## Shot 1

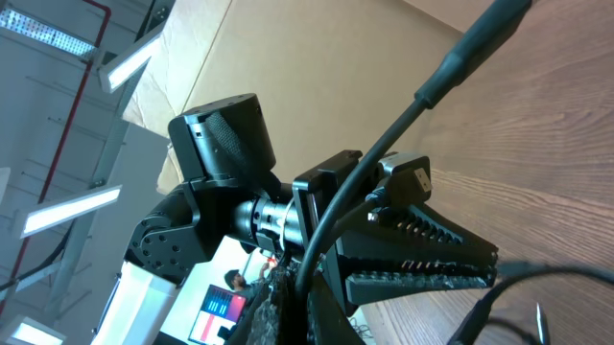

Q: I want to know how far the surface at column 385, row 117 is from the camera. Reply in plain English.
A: Measured from the camera, the surface at column 385, row 117 is 0.952 metres away.
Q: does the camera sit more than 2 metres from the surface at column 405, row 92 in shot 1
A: No.
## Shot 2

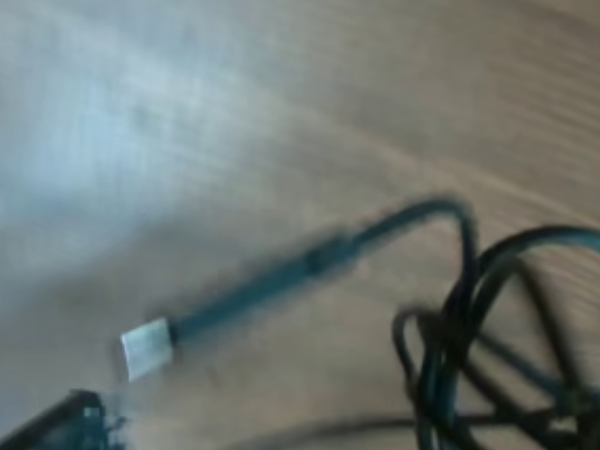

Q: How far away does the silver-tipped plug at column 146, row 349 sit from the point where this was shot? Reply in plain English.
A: Along the camera's viewing axis, the silver-tipped plug at column 146, row 349 is 0.319 metres out.
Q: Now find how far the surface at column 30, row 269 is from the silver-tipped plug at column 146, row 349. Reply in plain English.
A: A string stretched from the silver-tipped plug at column 146, row 349 to the surface at column 30, row 269 would measure 0.062 metres.
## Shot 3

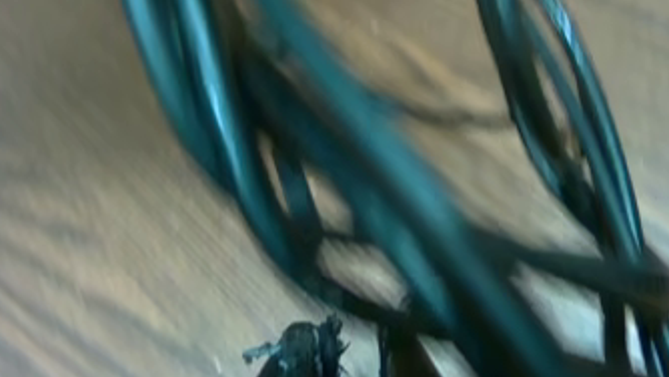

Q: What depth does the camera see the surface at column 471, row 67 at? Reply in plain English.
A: In this image, the depth of the surface at column 471, row 67 is roughly 0.295 metres.
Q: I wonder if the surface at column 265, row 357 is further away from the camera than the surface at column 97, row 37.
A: No.
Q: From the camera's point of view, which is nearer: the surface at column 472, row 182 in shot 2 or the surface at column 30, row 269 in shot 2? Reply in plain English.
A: Comparing the surface at column 472, row 182 in shot 2 with the surface at column 30, row 269 in shot 2, the nearer to the camera is the surface at column 30, row 269 in shot 2.
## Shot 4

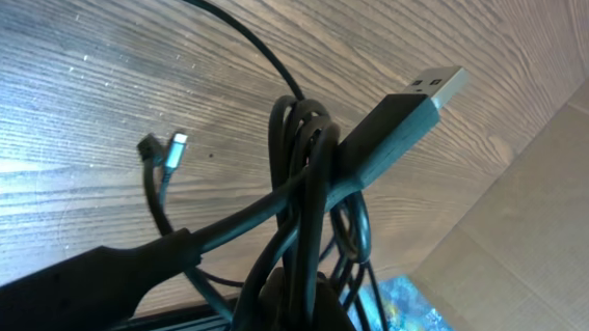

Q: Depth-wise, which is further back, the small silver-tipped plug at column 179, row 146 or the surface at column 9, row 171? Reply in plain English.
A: From the camera's viewpoint, the farther of the small silver-tipped plug at column 179, row 146 and the surface at column 9, row 171 is the small silver-tipped plug at column 179, row 146.
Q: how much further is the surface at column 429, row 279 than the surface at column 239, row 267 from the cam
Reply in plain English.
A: From the camera, the surface at column 429, row 279 is more distant than the surface at column 239, row 267 by 0.489 metres.
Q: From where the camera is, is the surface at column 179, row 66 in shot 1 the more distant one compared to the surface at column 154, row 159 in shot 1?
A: No.
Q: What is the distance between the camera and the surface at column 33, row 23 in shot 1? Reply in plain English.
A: The camera sees the surface at column 33, row 23 in shot 1 at a depth of 2.370 metres.
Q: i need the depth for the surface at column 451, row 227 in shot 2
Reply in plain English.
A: Measured from the camera, the surface at column 451, row 227 in shot 2 is 0.386 metres away.
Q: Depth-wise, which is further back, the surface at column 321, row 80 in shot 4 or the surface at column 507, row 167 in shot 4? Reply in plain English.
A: Given the surface at column 321, row 80 in shot 4 and the surface at column 507, row 167 in shot 4, the farther one from the lens is the surface at column 507, row 167 in shot 4.
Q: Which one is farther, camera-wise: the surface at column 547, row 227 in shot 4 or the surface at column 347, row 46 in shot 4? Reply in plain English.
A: Measured from the camera, the farther of the surface at column 547, row 227 in shot 4 and the surface at column 347, row 46 in shot 4 is the surface at column 547, row 227 in shot 4.
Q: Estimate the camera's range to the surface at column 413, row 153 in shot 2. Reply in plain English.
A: Seen from the camera, the surface at column 413, row 153 in shot 2 lies at a depth of 0.372 metres.
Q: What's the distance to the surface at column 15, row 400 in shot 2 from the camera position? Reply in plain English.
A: The surface at column 15, row 400 in shot 2 sits 0.298 metres from the camera.
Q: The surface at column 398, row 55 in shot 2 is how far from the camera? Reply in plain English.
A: The depth of the surface at column 398, row 55 in shot 2 is 0.364 metres.
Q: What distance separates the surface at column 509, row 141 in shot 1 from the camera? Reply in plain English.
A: In camera coordinates, the surface at column 509, row 141 in shot 1 has a depth of 0.552 metres.
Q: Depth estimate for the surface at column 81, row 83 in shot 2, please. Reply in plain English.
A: Measured from the camera, the surface at column 81, row 83 in shot 2 is 0.300 metres away.
